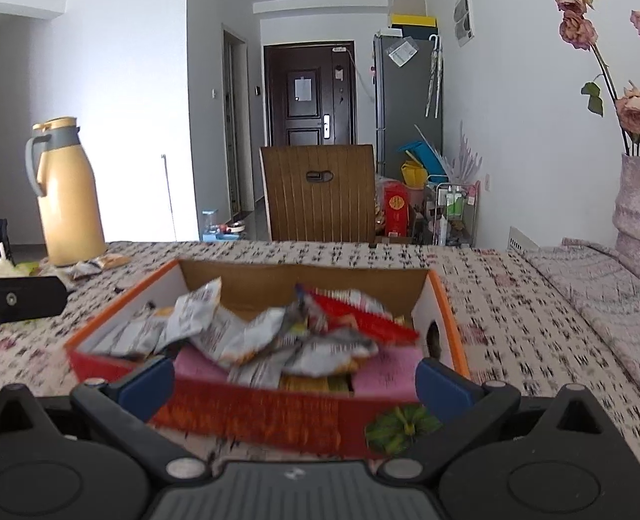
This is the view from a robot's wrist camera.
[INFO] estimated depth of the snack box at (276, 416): 23.5 centimetres.
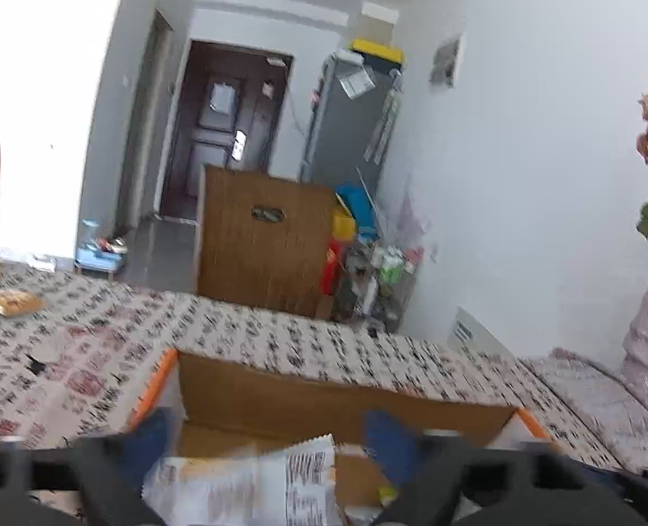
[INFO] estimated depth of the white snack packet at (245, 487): 19.0 centimetres.
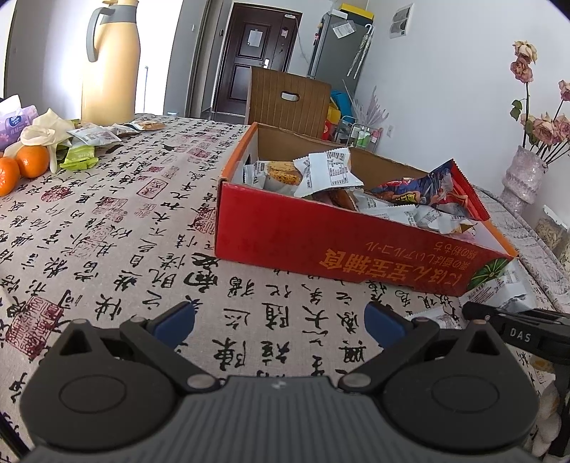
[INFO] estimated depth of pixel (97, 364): 5.4 centimetres.
